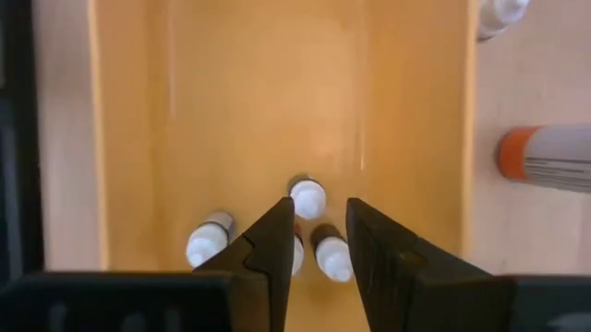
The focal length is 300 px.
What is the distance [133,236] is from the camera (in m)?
0.144

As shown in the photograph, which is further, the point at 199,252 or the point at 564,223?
the point at 564,223

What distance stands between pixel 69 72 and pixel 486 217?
0.257m

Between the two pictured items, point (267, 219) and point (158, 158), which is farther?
point (158, 158)

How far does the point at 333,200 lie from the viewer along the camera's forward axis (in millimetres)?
175

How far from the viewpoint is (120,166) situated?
13.6 centimetres

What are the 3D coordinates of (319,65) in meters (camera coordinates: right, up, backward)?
(0.014, 0.057, -0.170)

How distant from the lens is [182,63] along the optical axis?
0.547ft

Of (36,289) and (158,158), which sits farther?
(158,158)

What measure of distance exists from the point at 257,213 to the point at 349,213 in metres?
0.085

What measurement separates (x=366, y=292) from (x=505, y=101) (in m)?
0.156

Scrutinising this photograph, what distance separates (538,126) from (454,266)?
5.98 inches

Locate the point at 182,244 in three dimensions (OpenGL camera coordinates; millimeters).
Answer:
(-65, -46, -172)

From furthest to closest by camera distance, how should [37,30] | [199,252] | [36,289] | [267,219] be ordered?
1. [37,30]
2. [199,252]
3. [267,219]
4. [36,289]

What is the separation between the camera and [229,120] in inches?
6.69

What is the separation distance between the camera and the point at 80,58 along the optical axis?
0.546 ft

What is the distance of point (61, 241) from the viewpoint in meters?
0.173

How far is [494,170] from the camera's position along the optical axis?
18.0 centimetres

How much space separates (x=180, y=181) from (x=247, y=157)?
0.041 m

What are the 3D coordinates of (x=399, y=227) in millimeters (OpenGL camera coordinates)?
(27, -16, -78)

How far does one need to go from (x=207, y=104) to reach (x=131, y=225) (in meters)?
0.074

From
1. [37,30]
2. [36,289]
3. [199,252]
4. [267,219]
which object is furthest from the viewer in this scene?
[37,30]

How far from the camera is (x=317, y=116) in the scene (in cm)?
17.2
